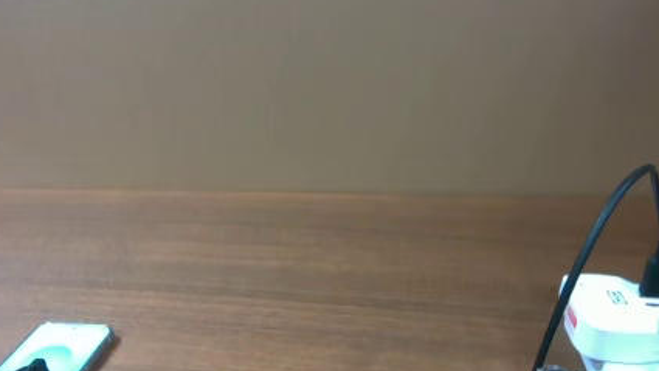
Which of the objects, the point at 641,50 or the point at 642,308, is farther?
the point at 641,50

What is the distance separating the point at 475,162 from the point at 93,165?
50.1 cm

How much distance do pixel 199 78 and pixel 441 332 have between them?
1.336 ft

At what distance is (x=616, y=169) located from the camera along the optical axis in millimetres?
598

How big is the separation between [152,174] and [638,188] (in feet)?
1.97

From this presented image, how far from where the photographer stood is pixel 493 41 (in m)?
0.55

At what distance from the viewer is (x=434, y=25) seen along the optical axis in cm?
55.4

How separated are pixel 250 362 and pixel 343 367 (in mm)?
69

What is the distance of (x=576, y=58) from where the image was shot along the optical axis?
21.76 inches

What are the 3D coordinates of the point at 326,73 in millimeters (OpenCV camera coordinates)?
(-5, -128, 587)

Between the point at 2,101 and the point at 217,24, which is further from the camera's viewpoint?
the point at 2,101

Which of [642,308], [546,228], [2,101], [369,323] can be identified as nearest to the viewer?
[642,308]

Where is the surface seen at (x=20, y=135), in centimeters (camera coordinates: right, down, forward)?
(-42.6, -6.9, 66.7)

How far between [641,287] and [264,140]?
0.43m

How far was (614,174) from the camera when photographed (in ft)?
1.97

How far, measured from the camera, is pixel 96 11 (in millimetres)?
587

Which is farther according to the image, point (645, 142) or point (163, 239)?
point (645, 142)

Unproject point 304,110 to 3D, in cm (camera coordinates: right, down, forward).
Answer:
(-3.1, -8.9, 60.9)

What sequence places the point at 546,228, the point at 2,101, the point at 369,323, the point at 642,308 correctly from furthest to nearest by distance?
the point at 2,101
the point at 546,228
the point at 369,323
the point at 642,308

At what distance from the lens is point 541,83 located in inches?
22.31

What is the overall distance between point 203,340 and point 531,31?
448mm

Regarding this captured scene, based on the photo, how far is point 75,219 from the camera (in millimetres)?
600

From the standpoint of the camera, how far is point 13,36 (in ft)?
2.00
